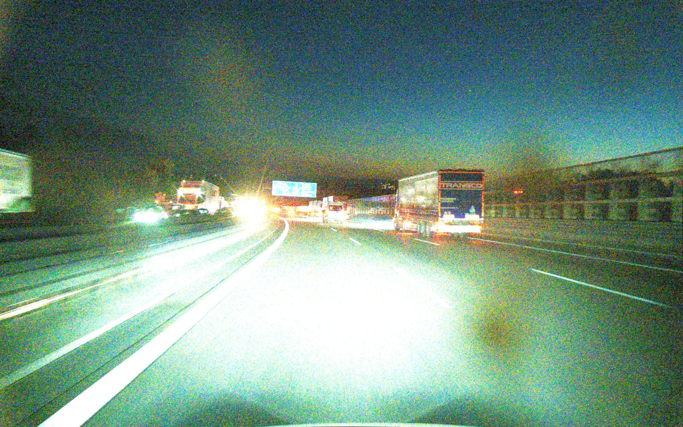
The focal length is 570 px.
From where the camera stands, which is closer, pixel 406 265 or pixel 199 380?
pixel 199 380

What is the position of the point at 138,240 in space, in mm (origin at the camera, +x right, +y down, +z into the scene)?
(-3641, 503, 10038)

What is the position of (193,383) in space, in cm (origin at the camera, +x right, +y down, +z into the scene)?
(-139, 149, 519)

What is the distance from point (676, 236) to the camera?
71.8ft

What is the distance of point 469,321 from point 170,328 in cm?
405

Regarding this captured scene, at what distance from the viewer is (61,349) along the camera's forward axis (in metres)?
5.94

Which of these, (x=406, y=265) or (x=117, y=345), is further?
(x=406, y=265)

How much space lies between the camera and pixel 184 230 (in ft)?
43.1

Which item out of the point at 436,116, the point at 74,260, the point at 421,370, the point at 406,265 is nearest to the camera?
the point at 421,370

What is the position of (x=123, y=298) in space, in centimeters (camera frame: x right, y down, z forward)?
(-356, 133, 915)

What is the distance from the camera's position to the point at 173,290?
10.4 meters

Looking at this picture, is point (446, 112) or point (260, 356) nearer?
point (260, 356)

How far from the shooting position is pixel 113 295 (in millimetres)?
9227

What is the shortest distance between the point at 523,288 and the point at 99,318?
8.00m

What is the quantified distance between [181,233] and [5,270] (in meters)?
7.53

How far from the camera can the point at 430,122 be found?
30727mm

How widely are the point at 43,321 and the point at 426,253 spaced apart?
16.1 metres

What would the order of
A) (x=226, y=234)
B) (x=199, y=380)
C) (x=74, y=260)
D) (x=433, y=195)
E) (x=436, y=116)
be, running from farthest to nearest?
(x=433, y=195) > (x=436, y=116) > (x=226, y=234) > (x=74, y=260) > (x=199, y=380)

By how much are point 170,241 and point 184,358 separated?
627 cm

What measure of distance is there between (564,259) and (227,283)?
11.8m

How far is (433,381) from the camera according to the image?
5.28 metres

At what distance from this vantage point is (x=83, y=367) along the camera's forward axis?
561 centimetres

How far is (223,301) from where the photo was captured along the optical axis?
9692 millimetres
